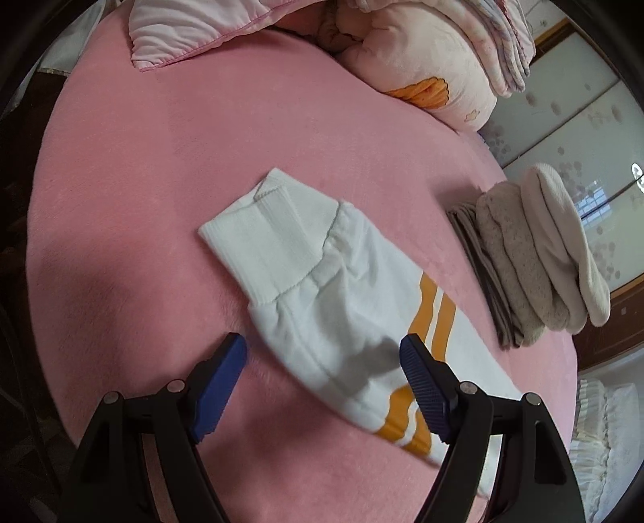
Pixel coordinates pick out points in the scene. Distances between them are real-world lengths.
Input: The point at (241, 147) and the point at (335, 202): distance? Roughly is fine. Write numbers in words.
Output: seven centimetres
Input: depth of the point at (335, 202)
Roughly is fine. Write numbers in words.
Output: fourteen centimetres
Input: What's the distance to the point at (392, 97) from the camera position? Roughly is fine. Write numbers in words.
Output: thirty-nine centimetres
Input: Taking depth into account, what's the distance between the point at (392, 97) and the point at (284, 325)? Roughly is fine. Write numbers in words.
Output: fifty centimetres
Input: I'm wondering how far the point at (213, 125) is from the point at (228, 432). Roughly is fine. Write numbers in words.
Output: seventeen centimetres
